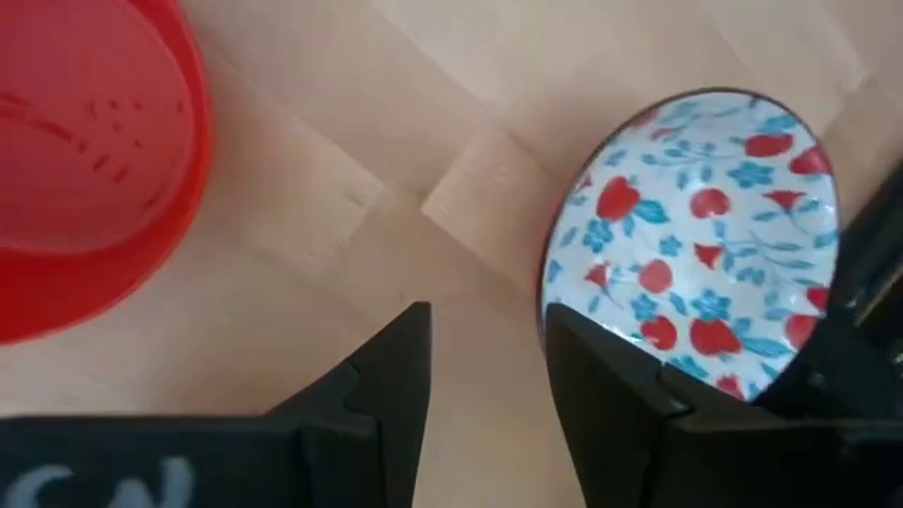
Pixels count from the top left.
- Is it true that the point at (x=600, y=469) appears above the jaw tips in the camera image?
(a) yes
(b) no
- b
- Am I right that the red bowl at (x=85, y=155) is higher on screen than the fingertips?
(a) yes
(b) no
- a
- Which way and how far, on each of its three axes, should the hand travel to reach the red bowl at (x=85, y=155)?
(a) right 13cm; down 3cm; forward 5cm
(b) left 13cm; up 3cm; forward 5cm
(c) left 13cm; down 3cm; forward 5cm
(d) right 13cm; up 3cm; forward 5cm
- b
